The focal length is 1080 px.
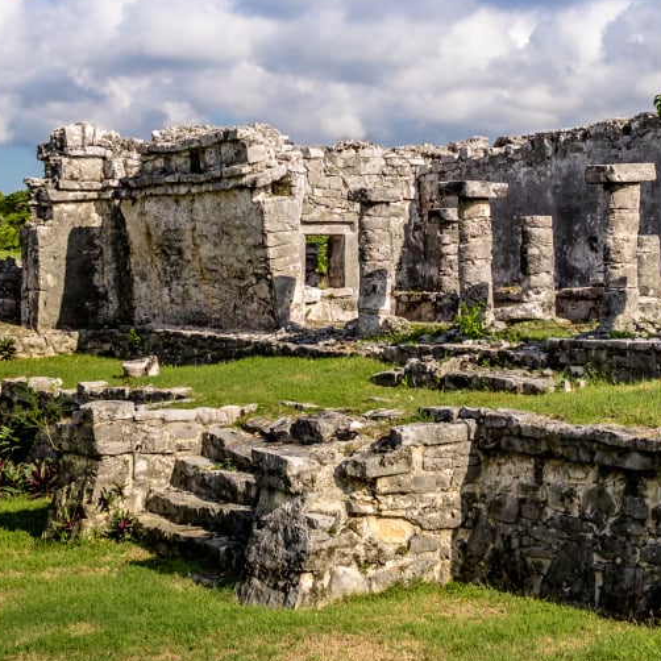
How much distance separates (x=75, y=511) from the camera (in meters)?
10.8

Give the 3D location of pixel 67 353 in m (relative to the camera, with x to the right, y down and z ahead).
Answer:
(-5.86, 0.51, 23.99)

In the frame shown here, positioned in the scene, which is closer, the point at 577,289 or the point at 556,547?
the point at 556,547

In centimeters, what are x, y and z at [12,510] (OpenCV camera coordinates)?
(-376, 212, 1273)

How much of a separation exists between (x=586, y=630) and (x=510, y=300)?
50.9 ft

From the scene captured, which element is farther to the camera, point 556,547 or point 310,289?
point 310,289

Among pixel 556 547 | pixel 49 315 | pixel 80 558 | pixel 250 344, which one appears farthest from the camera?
pixel 49 315

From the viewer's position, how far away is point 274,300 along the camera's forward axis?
21.2m

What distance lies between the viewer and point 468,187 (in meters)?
18.5

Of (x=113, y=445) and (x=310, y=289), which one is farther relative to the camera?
(x=310, y=289)

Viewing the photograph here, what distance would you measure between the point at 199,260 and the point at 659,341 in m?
11.7

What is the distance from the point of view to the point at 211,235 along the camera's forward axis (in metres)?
22.3

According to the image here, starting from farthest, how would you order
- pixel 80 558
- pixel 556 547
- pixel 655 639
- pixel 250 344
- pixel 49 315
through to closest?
pixel 49 315 > pixel 250 344 > pixel 80 558 > pixel 556 547 > pixel 655 639

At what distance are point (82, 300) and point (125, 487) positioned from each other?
49.2 feet

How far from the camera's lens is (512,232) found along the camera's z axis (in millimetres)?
27313

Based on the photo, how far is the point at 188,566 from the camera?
9.35 m

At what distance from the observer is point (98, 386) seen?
647 inches

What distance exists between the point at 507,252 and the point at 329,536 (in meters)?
20.1

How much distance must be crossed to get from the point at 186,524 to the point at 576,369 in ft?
19.9

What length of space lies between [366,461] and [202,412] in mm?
3623

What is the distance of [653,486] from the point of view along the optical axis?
7920mm

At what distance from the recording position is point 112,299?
25.2 m

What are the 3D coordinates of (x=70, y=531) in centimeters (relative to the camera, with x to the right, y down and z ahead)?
(-258, 199, 1070)
